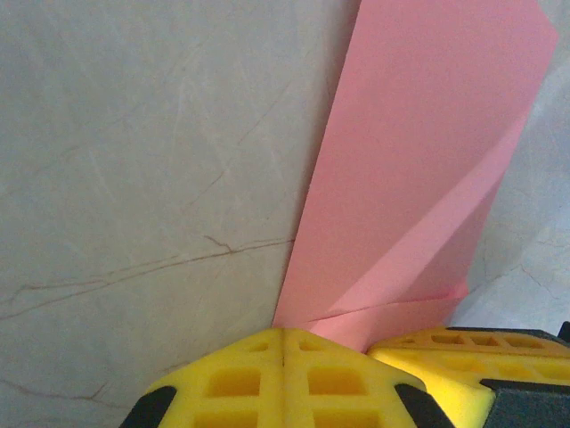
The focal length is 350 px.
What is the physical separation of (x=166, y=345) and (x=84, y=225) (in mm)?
32

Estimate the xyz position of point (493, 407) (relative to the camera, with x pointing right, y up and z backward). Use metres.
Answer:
(0.054, -0.048, -0.087)

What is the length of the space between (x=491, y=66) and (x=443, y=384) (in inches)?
3.96

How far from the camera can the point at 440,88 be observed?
102 mm

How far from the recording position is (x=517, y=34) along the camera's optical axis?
0.12 metres

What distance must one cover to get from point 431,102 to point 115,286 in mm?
95

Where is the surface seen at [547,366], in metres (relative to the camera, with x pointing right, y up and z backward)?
(0.078, -0.044, -0.101)

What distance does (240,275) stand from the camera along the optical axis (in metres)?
0.08

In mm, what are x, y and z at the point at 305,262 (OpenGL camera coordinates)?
(6, -12, -91)

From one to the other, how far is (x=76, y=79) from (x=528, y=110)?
0.16m

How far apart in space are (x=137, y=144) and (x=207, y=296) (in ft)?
0.12

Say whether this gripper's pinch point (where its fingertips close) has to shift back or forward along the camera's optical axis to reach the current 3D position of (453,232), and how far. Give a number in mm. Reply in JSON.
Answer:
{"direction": "forward", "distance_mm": 36}

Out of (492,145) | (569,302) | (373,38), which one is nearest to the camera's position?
(373,38)

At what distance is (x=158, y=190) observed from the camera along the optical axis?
0.214 feet

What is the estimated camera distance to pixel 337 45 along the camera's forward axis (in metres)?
0.08

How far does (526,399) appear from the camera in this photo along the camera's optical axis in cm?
8.6

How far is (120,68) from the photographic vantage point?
5.6cm

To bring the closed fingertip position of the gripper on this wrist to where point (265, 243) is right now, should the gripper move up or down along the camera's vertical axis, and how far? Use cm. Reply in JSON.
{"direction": "up", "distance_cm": 2.8}

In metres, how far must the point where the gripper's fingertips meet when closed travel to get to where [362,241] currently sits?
0.04

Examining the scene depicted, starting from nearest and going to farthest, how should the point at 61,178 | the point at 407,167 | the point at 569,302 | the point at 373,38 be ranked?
the point at 61,178 → the point at 373,38 → the point at 407,167 → the point at 569,302

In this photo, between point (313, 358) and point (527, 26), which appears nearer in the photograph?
point (313, 358)

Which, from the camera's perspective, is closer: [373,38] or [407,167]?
[373,38]

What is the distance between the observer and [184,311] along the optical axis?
0.07 meters

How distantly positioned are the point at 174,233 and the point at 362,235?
5.5 cm

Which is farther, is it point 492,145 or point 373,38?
point 492,145

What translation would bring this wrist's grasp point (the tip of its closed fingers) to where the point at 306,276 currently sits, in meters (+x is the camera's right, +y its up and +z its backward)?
(0.006, 0.019, 0.000)

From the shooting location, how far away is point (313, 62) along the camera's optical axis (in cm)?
7.6
